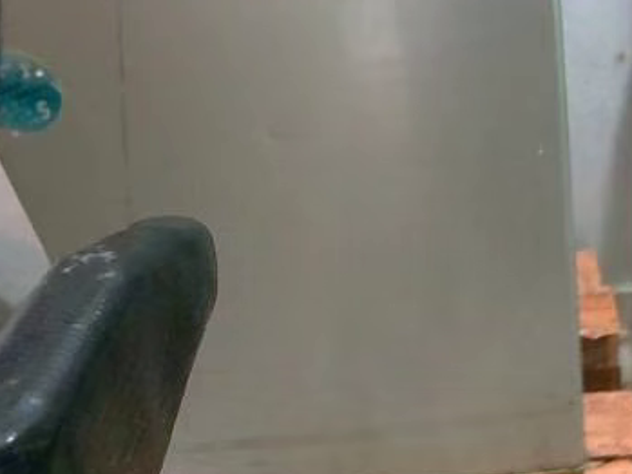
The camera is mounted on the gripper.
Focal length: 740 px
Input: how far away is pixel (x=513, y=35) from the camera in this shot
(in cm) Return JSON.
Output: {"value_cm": 50.3}
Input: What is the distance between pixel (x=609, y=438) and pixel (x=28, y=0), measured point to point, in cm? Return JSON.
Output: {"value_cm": 68.6}
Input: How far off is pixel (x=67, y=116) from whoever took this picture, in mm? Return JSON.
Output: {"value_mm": 576}
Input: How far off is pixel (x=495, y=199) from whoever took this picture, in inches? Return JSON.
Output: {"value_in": 22.4}
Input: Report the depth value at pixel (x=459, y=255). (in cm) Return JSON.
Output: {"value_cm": 60.0}
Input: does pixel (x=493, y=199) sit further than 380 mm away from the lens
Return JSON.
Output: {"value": true}
